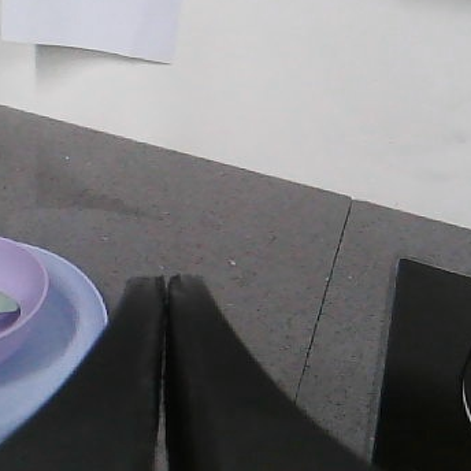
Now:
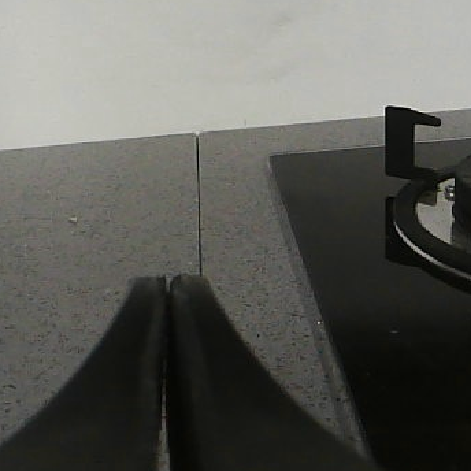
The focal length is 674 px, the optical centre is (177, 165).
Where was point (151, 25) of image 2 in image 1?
[344, 106]
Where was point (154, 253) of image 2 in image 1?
[278, 323]
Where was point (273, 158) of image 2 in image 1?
[402, 261]
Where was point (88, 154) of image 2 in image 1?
[259, 189]
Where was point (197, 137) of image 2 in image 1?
[351, 204]
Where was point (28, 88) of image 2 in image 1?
[230, 119]
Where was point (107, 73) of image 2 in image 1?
[295, 129]
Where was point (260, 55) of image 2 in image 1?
[429, 159]
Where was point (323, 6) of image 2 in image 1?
out of view
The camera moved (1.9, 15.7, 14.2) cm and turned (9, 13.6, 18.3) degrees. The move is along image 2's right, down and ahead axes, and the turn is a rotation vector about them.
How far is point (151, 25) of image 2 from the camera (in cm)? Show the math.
Same point in image 1: (344, 106)
Lens distortion: small
Without the rotation = (344, 106) rotated by (-9, -13.6, -18.3) degrees = (173, 188)
Parallax in y = 188 - 25 = 163 px
Pixels from centre = 188 - 165 = 23 px
Depth = (focal length · move down - pixels from centre · move ahead) / parallax = (674 · 15.7 - 23 · 14.2) / 163 = (10581.8 - 326.6) / 163 = 10255.2 / 163 = 62.9 cm
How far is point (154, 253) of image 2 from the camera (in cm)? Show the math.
Same point in image 1: (278, 323)
Lens distortion: small
Without the rotation = (278, 323) rotated by (-9, -13.6, -18.3) degrees = (184, 419)
Parallax in y = 419 - 253 = 166 px
Pixels from centre = 419 - 165 = 254 px
Depth = (focal length · move down - pixels from centre · move ahead) / parallax = (674 · 15.7 - 254 · 14.2) / 166 = (10581.8 - 3606.8) / 166 = 6975 / 166 = 42.0 cm
